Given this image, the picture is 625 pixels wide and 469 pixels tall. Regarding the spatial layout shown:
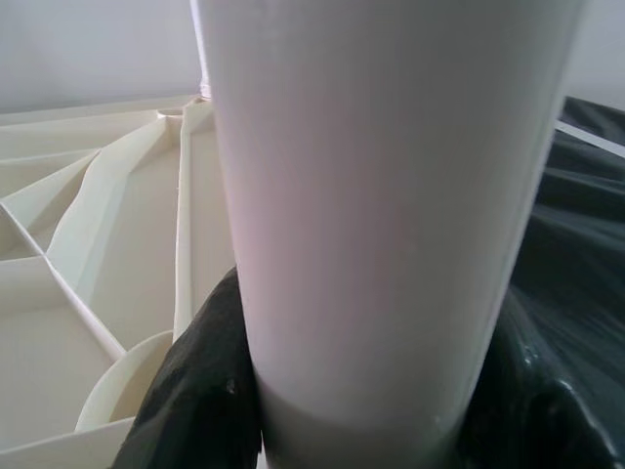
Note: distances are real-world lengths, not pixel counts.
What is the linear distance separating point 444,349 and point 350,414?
0.016 m

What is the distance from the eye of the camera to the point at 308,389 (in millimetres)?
55

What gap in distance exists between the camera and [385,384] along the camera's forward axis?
5.3cm

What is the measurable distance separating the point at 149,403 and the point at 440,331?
4.2cm

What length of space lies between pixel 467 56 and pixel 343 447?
0.054 metres

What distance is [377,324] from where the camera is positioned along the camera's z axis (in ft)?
0.168

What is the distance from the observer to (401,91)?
4.5 centimetres

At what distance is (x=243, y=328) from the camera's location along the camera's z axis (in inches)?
2.48

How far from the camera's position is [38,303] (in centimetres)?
20.1

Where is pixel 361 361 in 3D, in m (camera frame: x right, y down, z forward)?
(0.006, 0.017, 0.052)

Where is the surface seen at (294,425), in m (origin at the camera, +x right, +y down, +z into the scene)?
(-0.003, 0.029, 0.059)

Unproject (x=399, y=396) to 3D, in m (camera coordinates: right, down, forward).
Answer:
(0.012, 0.023, 0.054)

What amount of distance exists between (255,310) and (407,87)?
0.116 ft

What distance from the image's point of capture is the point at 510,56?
0.044m

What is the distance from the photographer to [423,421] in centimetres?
5.6

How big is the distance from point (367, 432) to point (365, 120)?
0.043 m

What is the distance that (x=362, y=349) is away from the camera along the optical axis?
52mm
